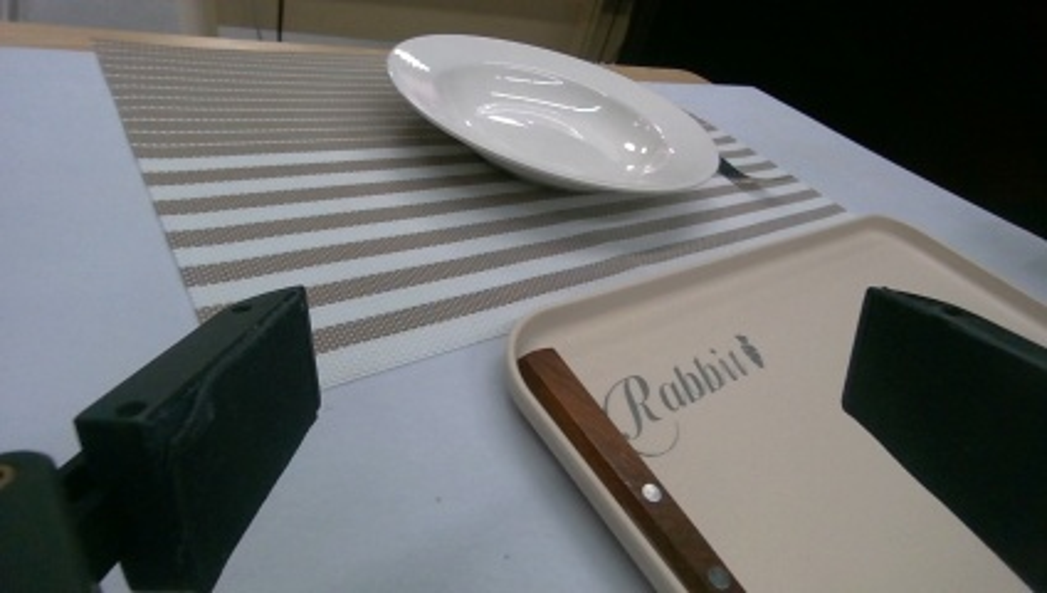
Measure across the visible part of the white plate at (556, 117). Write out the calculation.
True span ~ 19.8 cm
Edges: (388, 67), (713, 169)
Span in pixels = sqrt((713 - 388)**2 + (169 - 67)**2) = 341 px
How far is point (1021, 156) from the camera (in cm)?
88.0
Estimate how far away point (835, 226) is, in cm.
35.9
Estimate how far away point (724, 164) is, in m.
0.427
